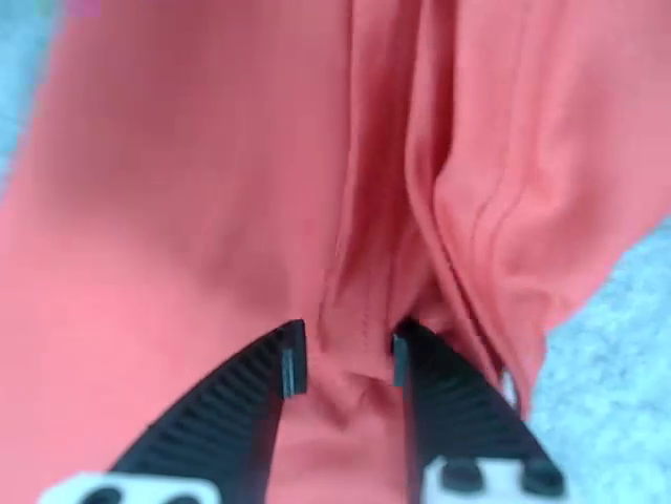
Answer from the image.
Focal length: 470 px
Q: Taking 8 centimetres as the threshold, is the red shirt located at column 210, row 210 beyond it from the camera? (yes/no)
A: Yes
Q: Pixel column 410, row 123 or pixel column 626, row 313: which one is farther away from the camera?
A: Pixel column 626, row 313
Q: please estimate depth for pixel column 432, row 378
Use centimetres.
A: 10.4 centimetres
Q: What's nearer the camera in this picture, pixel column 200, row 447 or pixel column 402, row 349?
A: Pixel column 200, row 447
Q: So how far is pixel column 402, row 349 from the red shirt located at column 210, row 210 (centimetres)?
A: 6.0 centimetres
